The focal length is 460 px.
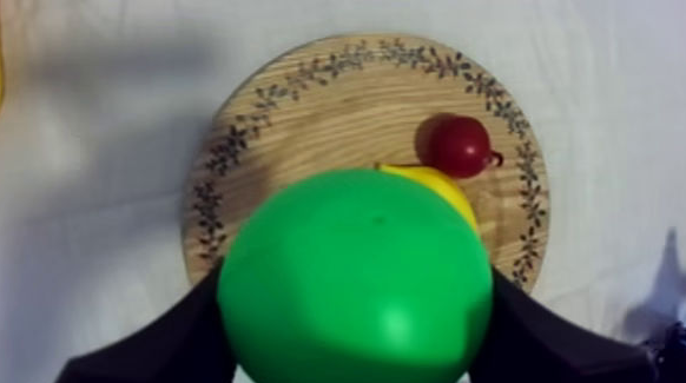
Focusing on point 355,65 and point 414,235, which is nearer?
point 414,235

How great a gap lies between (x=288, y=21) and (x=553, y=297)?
373 millimetres

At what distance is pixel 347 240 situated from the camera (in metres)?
0.10

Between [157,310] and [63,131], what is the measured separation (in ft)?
0.56

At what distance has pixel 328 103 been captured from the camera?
14.11 inches

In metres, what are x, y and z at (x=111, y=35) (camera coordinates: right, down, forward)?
(-0.190, -0.127, 0.323)

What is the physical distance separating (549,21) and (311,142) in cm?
26.8

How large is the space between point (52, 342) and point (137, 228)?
0.15 m

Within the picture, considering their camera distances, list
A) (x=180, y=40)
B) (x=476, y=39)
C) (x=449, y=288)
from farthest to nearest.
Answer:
(x=476, y=39) > (x=180, y=40) > (x=449, y=288)

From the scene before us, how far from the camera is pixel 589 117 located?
0.42m

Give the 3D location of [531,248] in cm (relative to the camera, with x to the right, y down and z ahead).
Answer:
(18.0, 5.5, 41.0)

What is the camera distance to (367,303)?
0.09 meters

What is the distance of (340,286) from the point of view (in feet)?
0.30

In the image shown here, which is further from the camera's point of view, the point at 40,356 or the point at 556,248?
the point at 556,248

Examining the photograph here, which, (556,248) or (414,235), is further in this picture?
(556,248)

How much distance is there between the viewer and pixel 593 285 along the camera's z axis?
444 mm

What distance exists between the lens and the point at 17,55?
0.31m

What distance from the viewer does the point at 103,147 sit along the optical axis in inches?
13.15

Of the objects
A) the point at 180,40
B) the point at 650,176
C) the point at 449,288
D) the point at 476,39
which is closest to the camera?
the point at 449,288

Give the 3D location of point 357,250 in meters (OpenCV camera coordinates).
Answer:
(0.003, 0.012, 0.094)

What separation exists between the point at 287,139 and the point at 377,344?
28.2 cm

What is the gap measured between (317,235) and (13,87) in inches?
14.31

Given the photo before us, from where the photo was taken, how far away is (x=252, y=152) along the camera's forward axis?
13.83 inches
